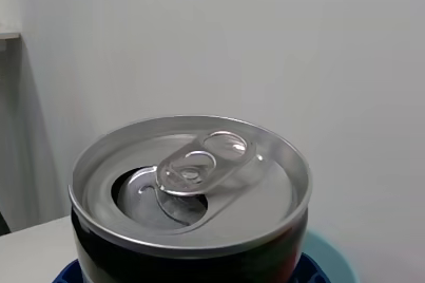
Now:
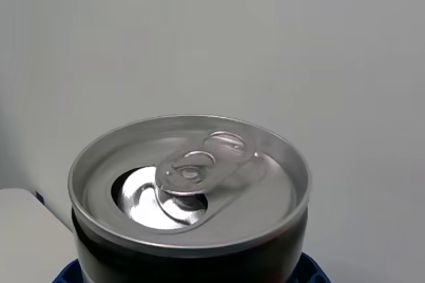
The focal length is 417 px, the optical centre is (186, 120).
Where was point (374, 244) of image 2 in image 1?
[372, 221]
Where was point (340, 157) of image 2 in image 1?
[345, 160]
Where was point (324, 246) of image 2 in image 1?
[340, 227]
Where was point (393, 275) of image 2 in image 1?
[385, 242]
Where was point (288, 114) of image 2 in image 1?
[311, 132]
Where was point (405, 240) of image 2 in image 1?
[390, 215]
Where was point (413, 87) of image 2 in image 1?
[385, 109]
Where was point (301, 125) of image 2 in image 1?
[320, 139]
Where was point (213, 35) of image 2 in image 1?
[261, 80]
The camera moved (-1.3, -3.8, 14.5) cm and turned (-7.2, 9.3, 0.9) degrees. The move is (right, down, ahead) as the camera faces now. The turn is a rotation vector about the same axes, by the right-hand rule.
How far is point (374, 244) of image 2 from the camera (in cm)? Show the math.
In image 1: (372, 221)
Lens distortion: small
Corrected for the turn = (372, 221) rotated by (7.2, -9.3, -0.9) degrees = (294, 161)
Disparity in y = 161 - 244 = -83 px
Pixels from centre = 161 - 120 = 41 px
Depth = (focal length * move down - pixels from centre * move ahead) / disparity = (417 * (-3.8) - 41 * 14.5) / (-83) = (-1584.6 - 594.5) / (-83) = -2179.1 / (-83) = 26.3 cm
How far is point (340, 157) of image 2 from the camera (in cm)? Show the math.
In image 1: (345, 160)
Lens distortion: small
Corrected for the turn = (345, 160) rotated by (7.2, -9.3, -0.9) degrees = (271, 105)
Disparity in x = 271 - 340 = -69 px
Pixels from centre = 271 - 186 = 85 px
Depth = (focal length * move right - pixels from centre * move ahead) / disparity = (417 * (-1.3) - 85 * 14.5) / (-69) = (-542.1 - 1232.5) / (-69) = -1774.6 / (-69) = 25.7 cm
